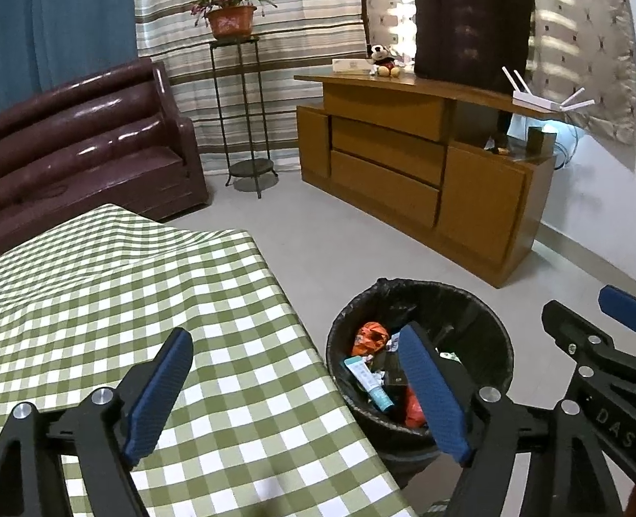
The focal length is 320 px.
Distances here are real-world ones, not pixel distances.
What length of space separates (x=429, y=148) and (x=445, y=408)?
46.06 inches

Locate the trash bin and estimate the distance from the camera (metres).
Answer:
(485, 315), 0.351 metres

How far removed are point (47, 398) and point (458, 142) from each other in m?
1.222

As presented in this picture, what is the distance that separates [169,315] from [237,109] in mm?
1872

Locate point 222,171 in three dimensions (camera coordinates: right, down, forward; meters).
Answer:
(-0.671, -0.616, 2.077)

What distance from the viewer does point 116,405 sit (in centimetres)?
6.3

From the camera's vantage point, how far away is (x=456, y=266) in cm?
121.1

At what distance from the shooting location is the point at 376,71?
1341 millimetres

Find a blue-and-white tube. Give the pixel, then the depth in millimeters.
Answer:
(370, 382), 341 millimeters

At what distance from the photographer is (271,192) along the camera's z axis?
1848mm

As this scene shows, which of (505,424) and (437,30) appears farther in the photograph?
(437,30)

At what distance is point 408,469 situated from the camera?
14.55 inches

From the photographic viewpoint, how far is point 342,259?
129.4 centimetres

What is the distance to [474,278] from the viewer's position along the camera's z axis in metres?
1.142

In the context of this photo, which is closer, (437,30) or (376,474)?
(376,474)

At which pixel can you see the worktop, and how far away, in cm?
(86,315), 26.0 cm

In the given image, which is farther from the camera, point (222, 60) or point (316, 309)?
point (222, 60)

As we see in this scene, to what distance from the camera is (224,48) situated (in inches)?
61.50

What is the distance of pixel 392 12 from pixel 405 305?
71.69 inches

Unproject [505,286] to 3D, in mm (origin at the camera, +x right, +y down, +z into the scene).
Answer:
(751, 114, 1090)
